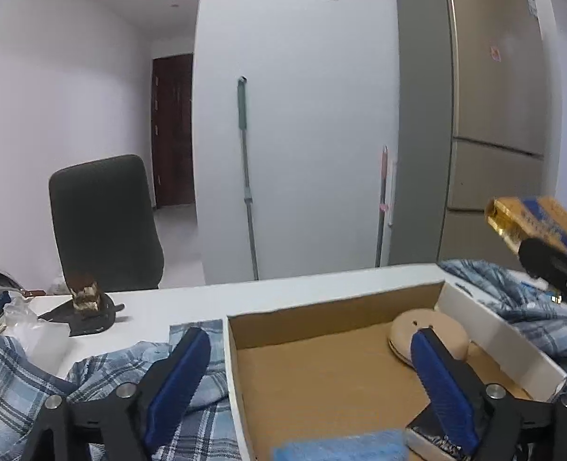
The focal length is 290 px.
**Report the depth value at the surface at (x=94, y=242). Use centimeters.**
80.2

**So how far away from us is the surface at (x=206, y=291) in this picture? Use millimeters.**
368

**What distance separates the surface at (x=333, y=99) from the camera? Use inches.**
47.2

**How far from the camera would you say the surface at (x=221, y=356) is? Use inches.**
9.3

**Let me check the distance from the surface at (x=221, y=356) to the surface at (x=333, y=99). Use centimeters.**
122.6

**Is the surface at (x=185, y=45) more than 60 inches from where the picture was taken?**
Yep

